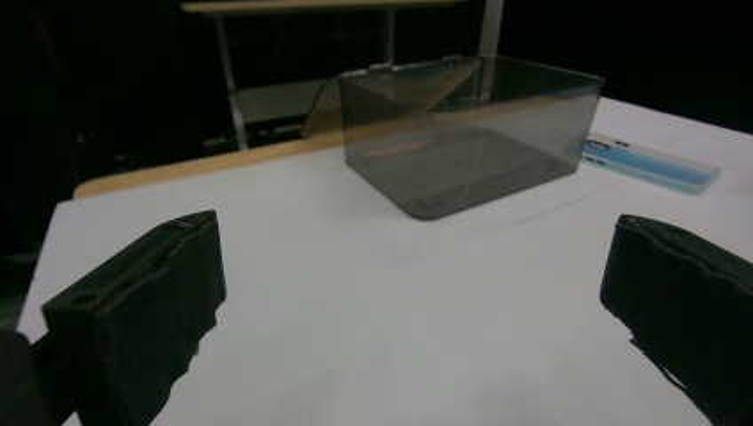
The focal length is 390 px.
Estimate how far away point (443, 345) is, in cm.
23.1
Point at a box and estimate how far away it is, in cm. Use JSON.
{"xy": [466, 128], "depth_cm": 31.5}
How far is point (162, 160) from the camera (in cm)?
168.2
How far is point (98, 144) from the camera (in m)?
1.626
